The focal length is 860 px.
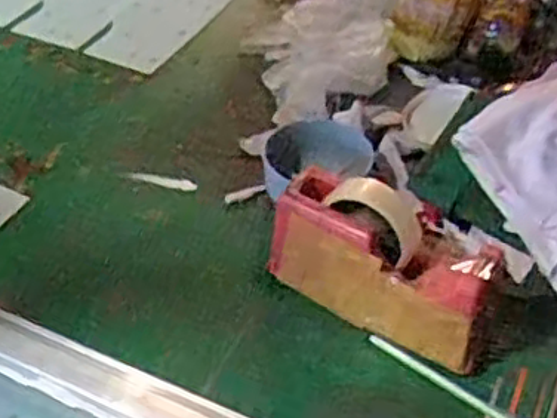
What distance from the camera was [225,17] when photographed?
1116 mm

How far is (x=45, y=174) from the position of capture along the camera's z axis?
0.90 m

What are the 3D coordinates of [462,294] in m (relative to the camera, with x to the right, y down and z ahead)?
(0.144, 0.066, 0.677)

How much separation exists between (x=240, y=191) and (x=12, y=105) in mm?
307

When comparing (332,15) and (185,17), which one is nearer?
(332,15)

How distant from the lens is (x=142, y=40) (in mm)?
1066

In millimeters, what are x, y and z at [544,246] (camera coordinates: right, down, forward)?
(244, 34, 798)

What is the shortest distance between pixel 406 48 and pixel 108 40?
0.37 meters

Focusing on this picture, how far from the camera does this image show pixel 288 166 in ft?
2.99

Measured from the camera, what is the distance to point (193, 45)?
42.02 inches

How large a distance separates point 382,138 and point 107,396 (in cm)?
40.5

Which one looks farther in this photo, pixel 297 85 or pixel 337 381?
pixel 297 85

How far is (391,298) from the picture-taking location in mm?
719

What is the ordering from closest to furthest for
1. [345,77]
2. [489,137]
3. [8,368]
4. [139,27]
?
1. [8,368]
2. [489,137]
3. [345,77]
4. [139,27]

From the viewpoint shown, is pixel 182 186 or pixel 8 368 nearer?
pixel 8 368

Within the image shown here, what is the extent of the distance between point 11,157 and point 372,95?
16.03 inches

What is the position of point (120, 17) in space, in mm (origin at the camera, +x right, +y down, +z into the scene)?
(-204, -248, 1093)

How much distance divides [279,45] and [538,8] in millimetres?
341

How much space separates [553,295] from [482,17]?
14.73 inches

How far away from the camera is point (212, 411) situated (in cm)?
66.1

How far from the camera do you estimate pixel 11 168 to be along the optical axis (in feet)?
2.96

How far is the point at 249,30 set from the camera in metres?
1.08

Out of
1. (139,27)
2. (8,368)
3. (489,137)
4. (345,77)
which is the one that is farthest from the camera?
(139,27)
